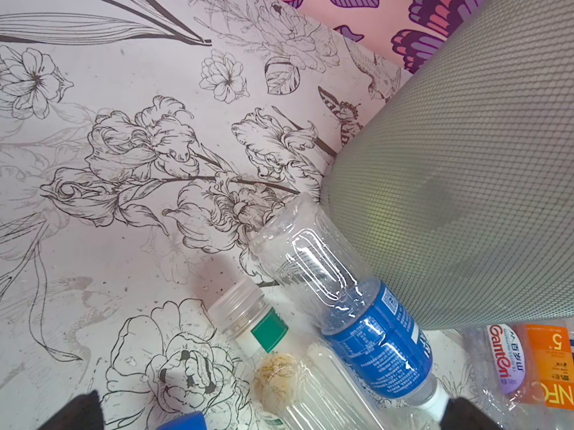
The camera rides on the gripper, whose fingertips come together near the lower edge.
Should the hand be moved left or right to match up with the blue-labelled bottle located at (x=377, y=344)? right
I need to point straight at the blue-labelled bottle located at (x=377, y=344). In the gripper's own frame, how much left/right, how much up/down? right: 7.9 centimetres / down: 11.3 centimetres
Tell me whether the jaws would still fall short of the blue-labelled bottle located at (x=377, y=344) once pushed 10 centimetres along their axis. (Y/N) Y
